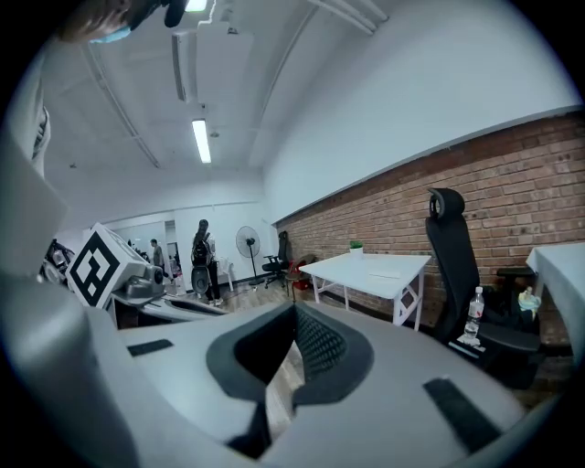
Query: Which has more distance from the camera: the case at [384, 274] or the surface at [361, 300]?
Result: surface at [361, 300]
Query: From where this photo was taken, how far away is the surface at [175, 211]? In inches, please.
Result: 113.9
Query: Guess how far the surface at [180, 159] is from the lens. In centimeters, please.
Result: 285.0
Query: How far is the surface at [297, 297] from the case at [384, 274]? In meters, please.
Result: 1.910
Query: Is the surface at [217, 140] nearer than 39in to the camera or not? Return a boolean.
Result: false
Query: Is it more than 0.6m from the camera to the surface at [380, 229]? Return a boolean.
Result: true
